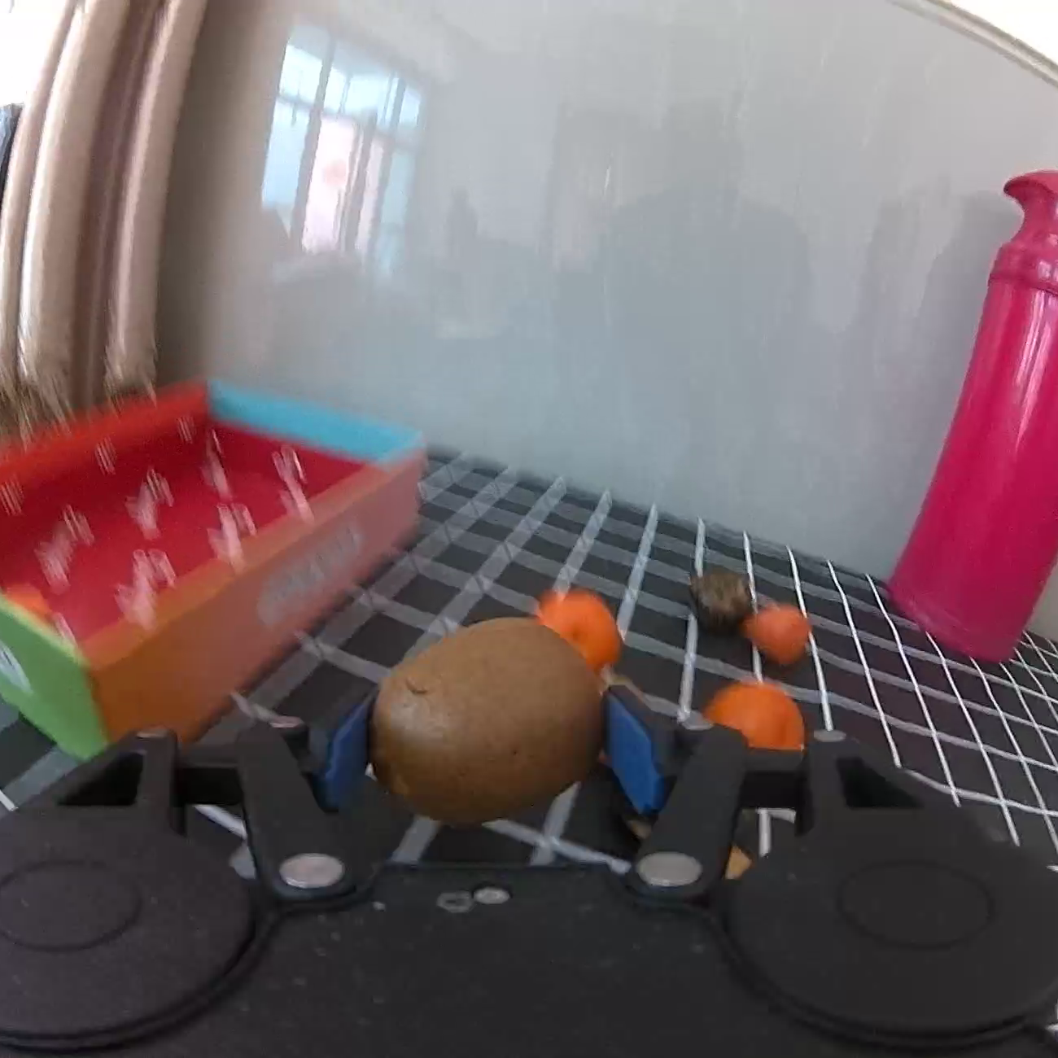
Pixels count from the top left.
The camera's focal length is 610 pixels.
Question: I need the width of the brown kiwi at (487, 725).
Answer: Around 4.9 cm, I'd say.

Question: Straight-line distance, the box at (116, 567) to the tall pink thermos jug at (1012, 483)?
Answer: I'd say 57.0 cm.

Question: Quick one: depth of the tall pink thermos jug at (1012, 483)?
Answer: That's 31.7 cm.

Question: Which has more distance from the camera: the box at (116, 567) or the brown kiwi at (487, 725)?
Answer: Farther: the box

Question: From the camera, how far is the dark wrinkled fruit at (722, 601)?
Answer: Depth: 32.4 cm.

